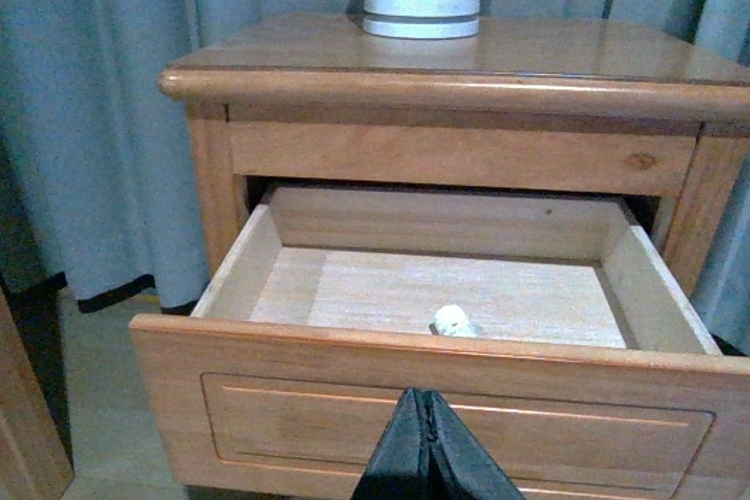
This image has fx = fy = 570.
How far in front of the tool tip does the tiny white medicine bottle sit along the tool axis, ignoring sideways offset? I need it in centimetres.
Something like 32.4 cm.
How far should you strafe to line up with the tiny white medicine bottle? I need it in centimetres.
That's 6.4 cm right.
